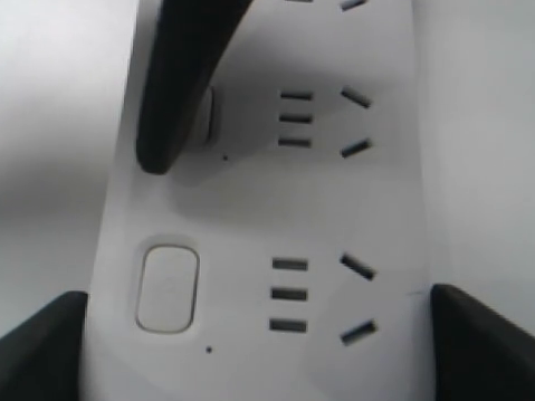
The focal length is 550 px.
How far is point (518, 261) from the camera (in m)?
0.149
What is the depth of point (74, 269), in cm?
14.2
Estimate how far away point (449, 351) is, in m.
0.106
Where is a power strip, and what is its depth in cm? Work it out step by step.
Position in the image: (255, 196)
Opposite edges: (103, 217), (424, 217)
Size in the image = 424 - 103 = 321 px
Real size ≈ 6.9 cm
Depth = focal length · real size / size in the image = 550 · 6.9 / 321 = 11.8 cm
